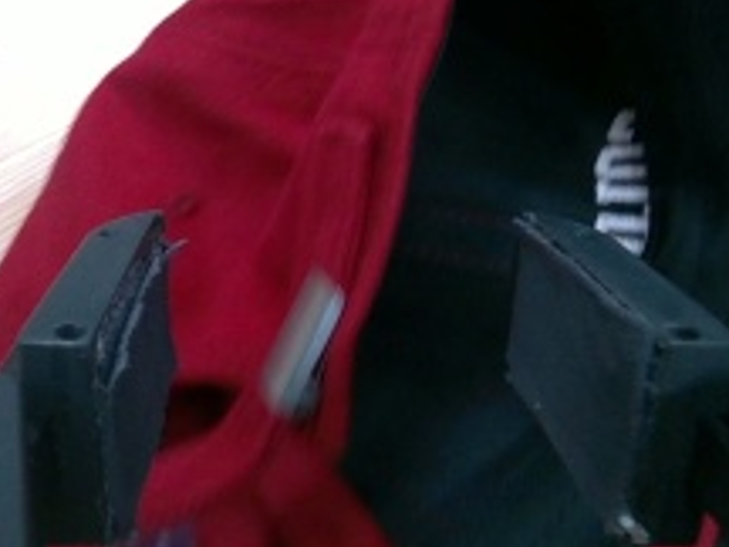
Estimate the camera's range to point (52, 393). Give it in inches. 2.7 in, roughly.
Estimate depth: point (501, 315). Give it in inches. The depth is 8.0 in.
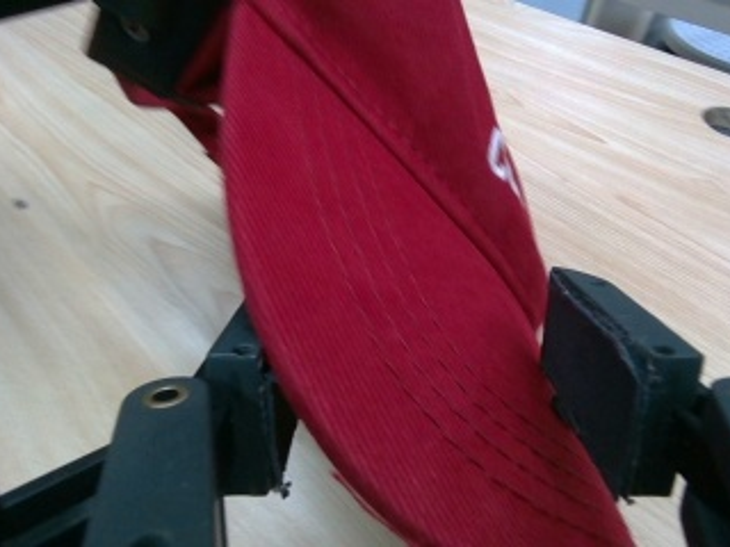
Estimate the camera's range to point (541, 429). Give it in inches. 3.6 in, roughly.
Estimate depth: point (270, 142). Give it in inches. The depth is 3.4 in.
